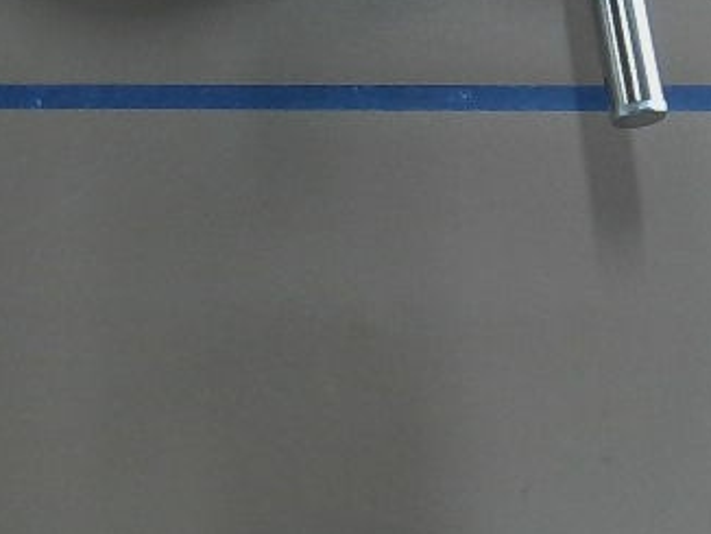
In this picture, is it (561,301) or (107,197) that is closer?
(561,301)

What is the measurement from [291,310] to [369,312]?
31 mm

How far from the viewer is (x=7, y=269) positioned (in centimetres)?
41.3

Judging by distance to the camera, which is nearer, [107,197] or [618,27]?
[618,27]

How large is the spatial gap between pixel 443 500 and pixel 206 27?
0.680ft

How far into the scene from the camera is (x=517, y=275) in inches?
15.15

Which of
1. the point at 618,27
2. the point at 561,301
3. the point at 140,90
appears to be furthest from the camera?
the point at 140,90

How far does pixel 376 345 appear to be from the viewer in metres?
0.39

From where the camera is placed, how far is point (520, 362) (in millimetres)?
383

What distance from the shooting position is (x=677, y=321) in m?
0.38

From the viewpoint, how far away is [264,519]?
0.40m

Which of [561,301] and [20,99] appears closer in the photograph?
[561,301]

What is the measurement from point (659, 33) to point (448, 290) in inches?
5.11

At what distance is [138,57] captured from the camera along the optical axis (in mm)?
409

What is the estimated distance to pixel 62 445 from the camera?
0.41 metres

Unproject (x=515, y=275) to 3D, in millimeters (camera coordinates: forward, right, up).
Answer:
(385, 62, -3)

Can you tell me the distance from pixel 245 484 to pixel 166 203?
11.4 centimetres

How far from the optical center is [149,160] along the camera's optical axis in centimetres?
40.6

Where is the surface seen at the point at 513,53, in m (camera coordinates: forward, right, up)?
(0.388, 0.062, 0.084)

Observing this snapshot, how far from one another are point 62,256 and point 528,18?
0.676 ft

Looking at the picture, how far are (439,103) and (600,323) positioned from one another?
0.11 m

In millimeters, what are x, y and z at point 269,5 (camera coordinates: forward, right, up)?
(402, -34, 104)

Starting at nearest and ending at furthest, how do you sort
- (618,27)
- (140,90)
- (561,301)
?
(618,27) < (561,301) < (140,90)
